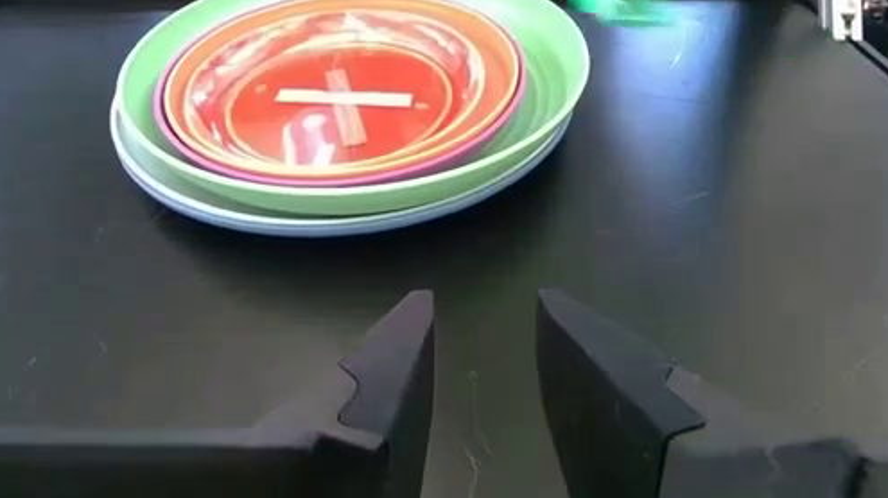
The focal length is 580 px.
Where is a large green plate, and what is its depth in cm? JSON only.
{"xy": [548, 72], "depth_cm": 33.5}
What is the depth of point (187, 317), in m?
0.251
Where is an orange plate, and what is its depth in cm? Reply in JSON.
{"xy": [343, 81], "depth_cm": 35.7}
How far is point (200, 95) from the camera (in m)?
0.313
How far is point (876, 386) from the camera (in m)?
0.218
